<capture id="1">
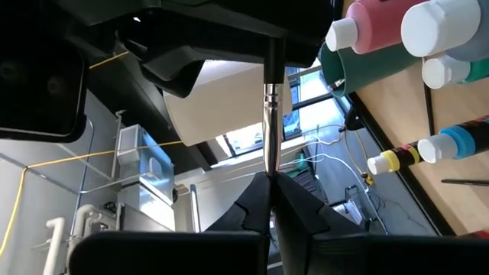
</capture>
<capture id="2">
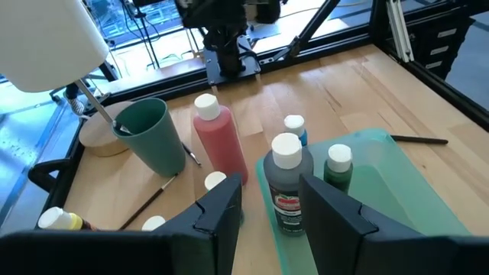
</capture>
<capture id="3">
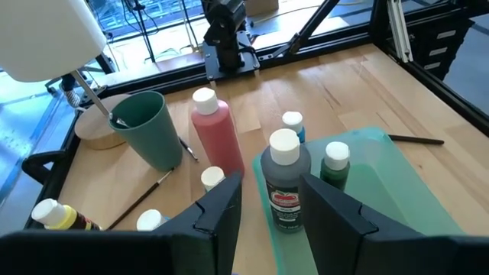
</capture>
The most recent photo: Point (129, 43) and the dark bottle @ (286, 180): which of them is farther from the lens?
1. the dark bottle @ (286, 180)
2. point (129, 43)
2
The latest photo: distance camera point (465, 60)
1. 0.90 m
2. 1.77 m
2
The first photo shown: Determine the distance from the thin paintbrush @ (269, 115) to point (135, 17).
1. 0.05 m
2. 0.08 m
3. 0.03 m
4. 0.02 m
2
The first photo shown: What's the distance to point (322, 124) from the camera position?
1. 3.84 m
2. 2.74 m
1
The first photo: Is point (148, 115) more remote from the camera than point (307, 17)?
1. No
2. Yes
2
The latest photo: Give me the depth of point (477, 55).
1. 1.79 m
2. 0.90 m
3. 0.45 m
1
